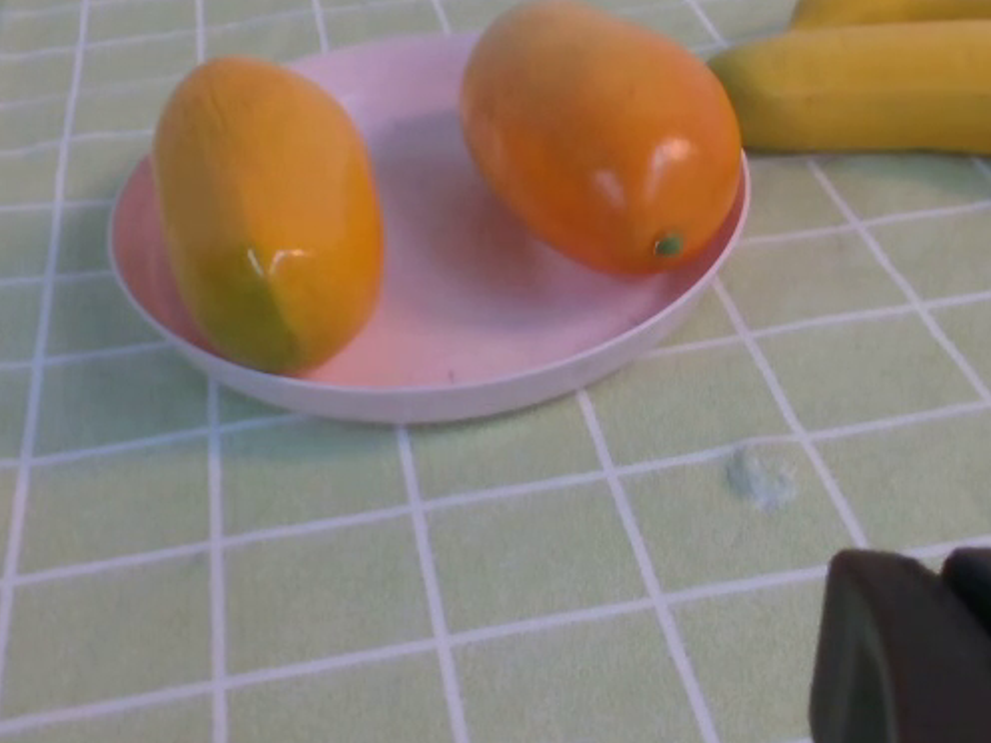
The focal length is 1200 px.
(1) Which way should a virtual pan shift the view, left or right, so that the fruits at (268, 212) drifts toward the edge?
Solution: right
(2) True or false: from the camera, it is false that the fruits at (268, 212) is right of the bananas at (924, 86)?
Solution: true
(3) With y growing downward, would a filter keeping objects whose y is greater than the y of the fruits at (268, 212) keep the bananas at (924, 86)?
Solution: no
